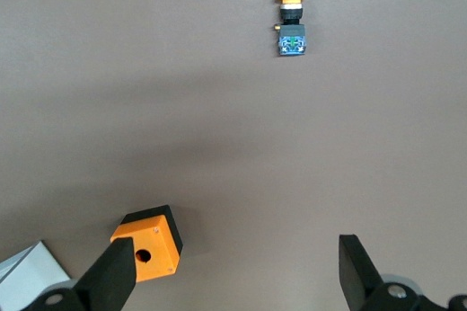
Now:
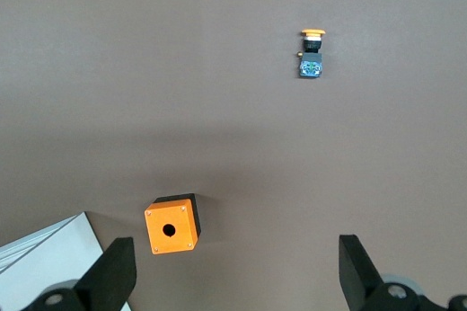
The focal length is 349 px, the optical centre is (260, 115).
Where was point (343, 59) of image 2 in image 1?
[330, 28]
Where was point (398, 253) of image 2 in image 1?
[406, 241]
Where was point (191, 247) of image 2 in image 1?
[173, 271]
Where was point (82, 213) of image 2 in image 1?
[39, 242]
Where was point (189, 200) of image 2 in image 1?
[163, 217]
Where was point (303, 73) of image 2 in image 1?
[284, 51]
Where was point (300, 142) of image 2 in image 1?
[287, 133]
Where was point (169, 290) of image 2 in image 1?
[156, 310]
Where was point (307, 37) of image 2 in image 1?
[284, 5]
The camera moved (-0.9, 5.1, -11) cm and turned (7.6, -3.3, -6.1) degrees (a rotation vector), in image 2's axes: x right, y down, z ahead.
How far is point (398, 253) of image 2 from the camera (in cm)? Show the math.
Same point in image 1: (406, 241)
Lens distortion: small
Without the rotation = (406, 241) rotated by (-7.6, 3.3, 6.1) degrees = (422, 318)
Disparity in y = 318 − 253 = 65 px
Pixels from centre = 318 − 115 = 203 px
Depth = (focal length × move down − pixels from centre × move ahead) ÷ disparity = (349 × 5.1 − 203 × (-11)) ÷ 65 = (1779.9 − (-2233)) ÷ 65 = 4012.9 ÷ 65 = 61.7 cm
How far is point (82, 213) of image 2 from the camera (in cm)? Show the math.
Same point in image 1: (39, 242)
Lens distortion: small
Without the rotation = (39, 242) rotated by (-7.6, 3.3, 6.1) degrees = (41, 267)
Disparity in y = 267 − 213 = 54 px
Pixels from centre = 267 − 115 = 152 px
Depth = (focal length × move down − pixels from centre × move ahead) ÷ disparity = (349 × 5.1 − 152 × (-11)) ÷ 54 = (1779.9 − (-1672)) ÷ 54 = 3451.9 ÷ 54 = 63.9 cm
